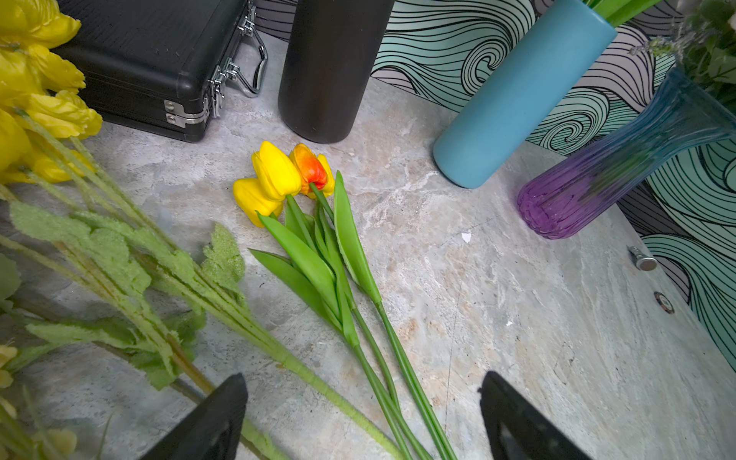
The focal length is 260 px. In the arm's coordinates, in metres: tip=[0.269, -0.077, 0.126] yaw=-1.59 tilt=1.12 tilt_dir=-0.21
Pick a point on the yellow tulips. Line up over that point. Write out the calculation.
Yellow tulips: pixel (275, 174)
Spot straight below the gripper: (300, 405)
Offset right in the picture ~ -0.052 m
Offset up in the picture ~ 0.146 m
Picture right, in the arm's axes = (cos(yaw), sin(yaw)) = (cos(-1.59), sin(-1.59)) = (-0.019, -1.000)
Picture up, in the arm's axes = (-sin(yaw), cos(yaw)) = (1.000, -0.019)
Move = offset right * picture right + offset up * picture up = -0.052 * (-0.019, -1.000) + 0.146 * (1.000, -0.019) = (0.147, 0.049) m
Target = tip + move = (0.269, -0.077) + (0.147, 0.049) = (0.416, -0.028) m
Distance to move = sqrt(0.147**2 + 0.049**2) = 0.155 m
Lined up to begin with (within 0.02 m)? 0.155 >= 0.02, so no
